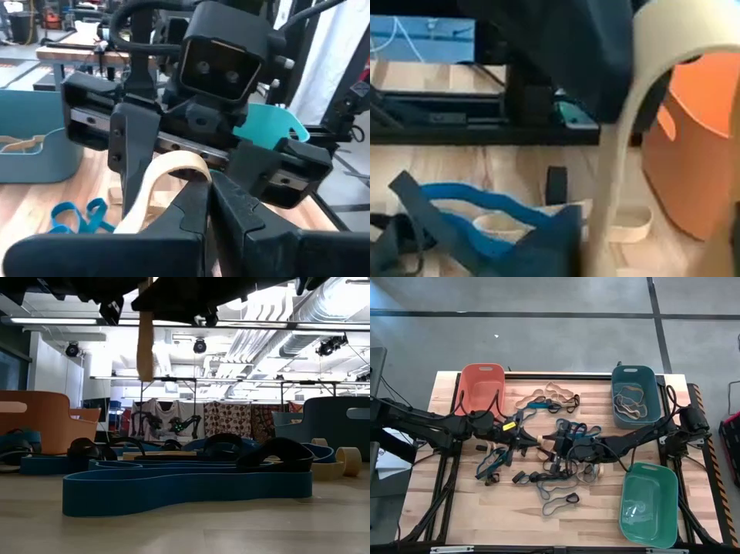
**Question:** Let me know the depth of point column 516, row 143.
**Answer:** Looks like 19.9 in.

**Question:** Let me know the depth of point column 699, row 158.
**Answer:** Looks like 14.3 in.

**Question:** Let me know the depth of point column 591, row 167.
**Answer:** Looks like 19.2 in.

